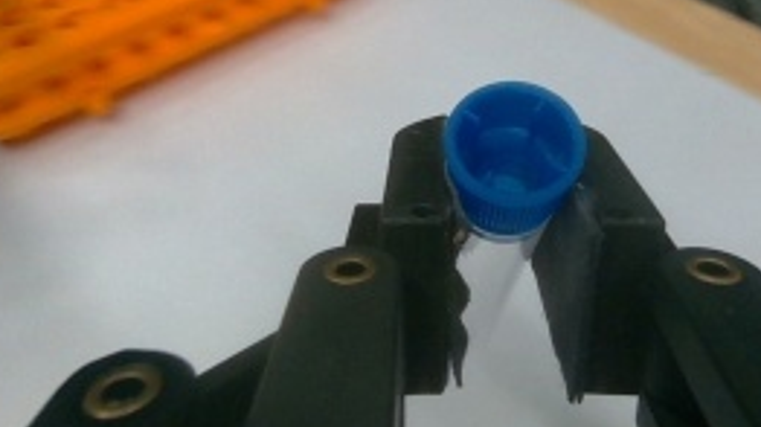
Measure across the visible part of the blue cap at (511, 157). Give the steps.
Actual size ~ 1.8 cm
Opposite edges: (458, 104), (559, 205)
Apparent size = sqrt((559 - 458)**2 + (205 - 104)**2) = 143 px
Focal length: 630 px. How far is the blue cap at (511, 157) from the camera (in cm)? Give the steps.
Distance from the camera = focal length * actual size / apparent size = 630 * 1.8 / 143 = 7.9 cm
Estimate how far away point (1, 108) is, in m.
0.295
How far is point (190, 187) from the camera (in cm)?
29.6
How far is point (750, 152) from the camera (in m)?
0.320
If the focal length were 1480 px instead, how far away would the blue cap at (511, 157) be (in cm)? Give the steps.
Distance from the camera = focal length * actual size / apparent size = 1480 * 1.8 / 143 = 18.6 cm
